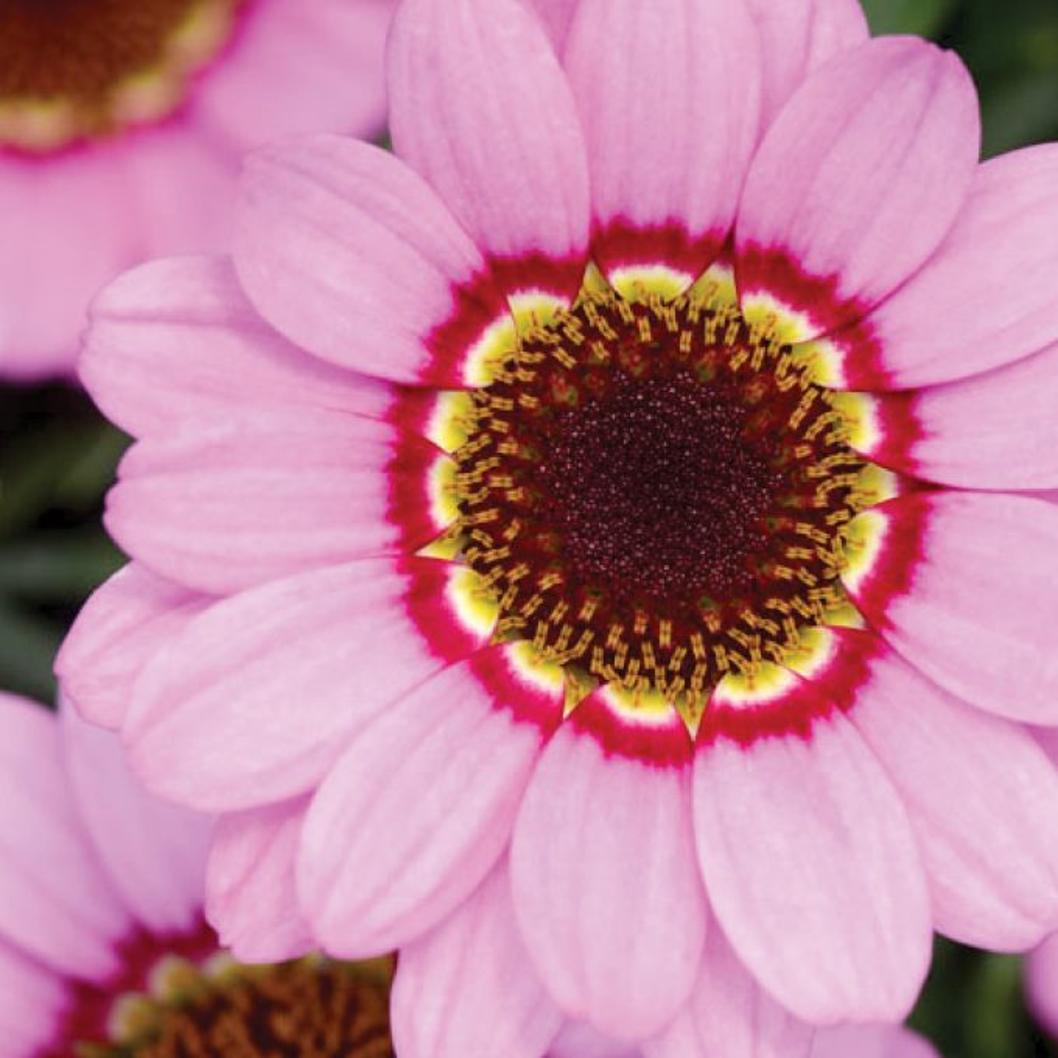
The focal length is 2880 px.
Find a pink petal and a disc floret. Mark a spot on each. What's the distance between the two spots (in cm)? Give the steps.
Pink petal: pixel (280, 682), depth ~ 14.0 cm
Disc floret: pixel (658, 493), depth ~ 15.6 cm
Offset across the image ~ 2.1 cm
Depth offset = 15.6 - 14.0 = 1.6 cm
Straight-line distance = sqrt(offset across the image**2 + depth offset**2) = sqrt(2.1**2 + 1.6**2) = 2.6 cm
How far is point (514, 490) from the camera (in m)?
0.155
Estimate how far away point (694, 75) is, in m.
0.137
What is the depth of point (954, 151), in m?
0.136
